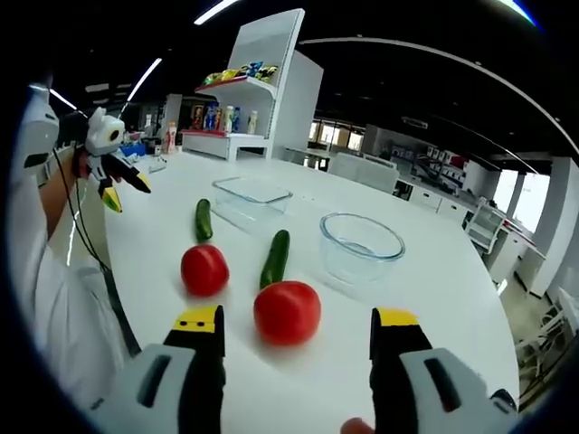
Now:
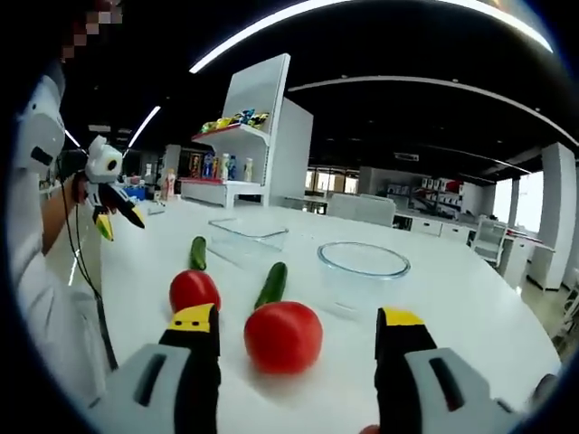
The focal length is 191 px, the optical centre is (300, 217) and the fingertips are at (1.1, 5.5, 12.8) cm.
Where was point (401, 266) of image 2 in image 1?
[397, 248]
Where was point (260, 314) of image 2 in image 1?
[267, 293]
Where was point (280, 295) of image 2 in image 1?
[283, 266]
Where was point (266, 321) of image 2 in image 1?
[273, 300]
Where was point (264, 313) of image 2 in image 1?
[271, 292]
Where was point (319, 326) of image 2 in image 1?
[319, 305]
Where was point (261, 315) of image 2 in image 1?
[268, 294]
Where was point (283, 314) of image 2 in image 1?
[288, 293]
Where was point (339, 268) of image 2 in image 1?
[340, 245]
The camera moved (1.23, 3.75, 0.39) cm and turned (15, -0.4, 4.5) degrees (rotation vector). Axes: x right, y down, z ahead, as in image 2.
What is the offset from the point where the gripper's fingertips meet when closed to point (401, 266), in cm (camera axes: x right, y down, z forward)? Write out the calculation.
In image 1: (397, 248)
Lens distortion: too large to triangulate
Depth by eye ≈ 30.4 cm
Right of the camera ≈ 18.2 cm
Down from the camera ≈ 8.9 cm
From the fingertips = (right, down, depth) - fingertips = (18.2, 8.9, 30.4) - (1.1, 5.5, 12.8) = (17.1, 3.4, 17.6) cm
Between the fingers? no
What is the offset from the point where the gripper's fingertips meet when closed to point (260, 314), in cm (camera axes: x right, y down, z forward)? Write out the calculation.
In image 1: (267, 293)
Lens distortion: too large to triangulate
Depth by eye ≈ 15.0 cm
Right of the camera ≈ -3.6 cm
Down from the camera ≈ 8.6 cm
From the fingertips = (right, down, depth) - fingertips = (-3.6, 8.6, 15.0) - (1.1, 5.5, 12.8) = (-4.7, 3.1, 2.2) cm
Between the fingers? no
